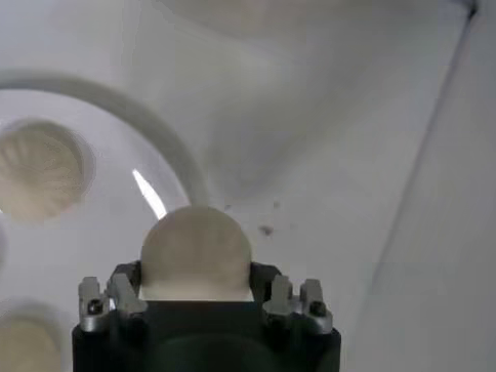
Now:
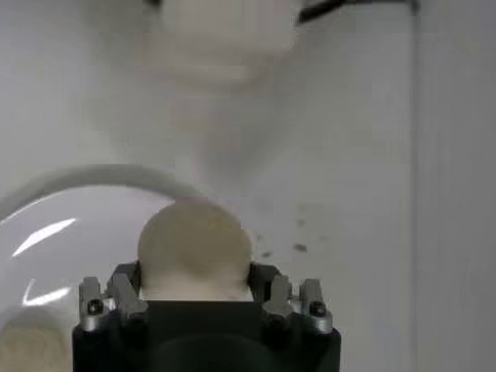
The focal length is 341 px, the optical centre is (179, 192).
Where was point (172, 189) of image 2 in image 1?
[148, 128]
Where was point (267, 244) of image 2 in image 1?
[232, 216]
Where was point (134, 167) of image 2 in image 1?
[113, 92]
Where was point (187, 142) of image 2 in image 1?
[178, 83]
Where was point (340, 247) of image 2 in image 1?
[306, 241]
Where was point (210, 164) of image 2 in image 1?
[197, 114]
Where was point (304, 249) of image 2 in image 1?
[271, 232]
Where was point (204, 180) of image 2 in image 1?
[185, 130]
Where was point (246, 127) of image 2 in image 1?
[247, 86]
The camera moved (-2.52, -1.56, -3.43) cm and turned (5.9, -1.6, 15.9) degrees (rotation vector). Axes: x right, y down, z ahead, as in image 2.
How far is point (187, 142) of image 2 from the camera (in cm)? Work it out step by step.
In image 1: (178, 83)
Lens distortion: small
With the camera's turn undone = (178, 83) rotated by (-5.9, 1.6, -15.9) degrees = (163, 123)
Disparity in x = 163 - 187 = -24 px
Pixels from centre = 163 - 179 = -16 px
Depth = (focal length * move right - pixels from centre * move ahead) / disparity = (341 * (-2.52) - (-16) * (-3.43)) / (-24) = (-859.32 - 54.88) / (-24) = -914.2 / (-24) = 38.1 cm
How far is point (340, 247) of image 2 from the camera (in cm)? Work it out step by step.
In image 1: (306, 241)
Lens distortion: small
With the camera's turn undone = (306, 241) rotated by (-5.9, 1.6, -15.9) degrees = (333, 238)
Disparity in y = 238 - 247 = -9 px, too small to triangulate
Depth by eye: about 40.2 cm
